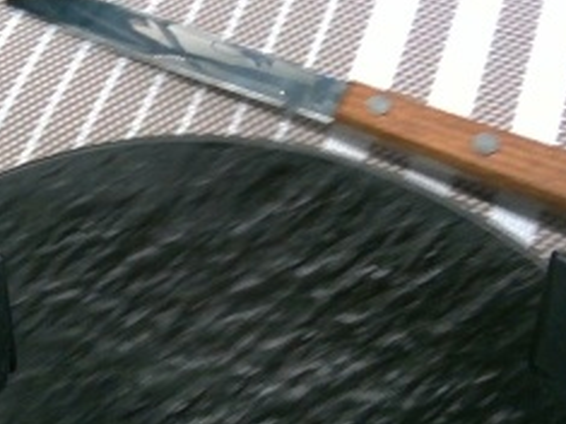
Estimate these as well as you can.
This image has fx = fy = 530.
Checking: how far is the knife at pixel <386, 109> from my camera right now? I'd say 13.6 cm.
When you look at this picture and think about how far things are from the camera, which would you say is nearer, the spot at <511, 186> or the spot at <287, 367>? That's the spot at <287, 367>.
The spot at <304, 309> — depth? 11.3 cm from the camera.
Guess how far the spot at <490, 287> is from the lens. The camera is 11.2 cm from the spot at <490, 287>.
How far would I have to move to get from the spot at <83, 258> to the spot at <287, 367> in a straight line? Estimated: 5.0 cm.
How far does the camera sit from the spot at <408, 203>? Roughly 11.4 cm.
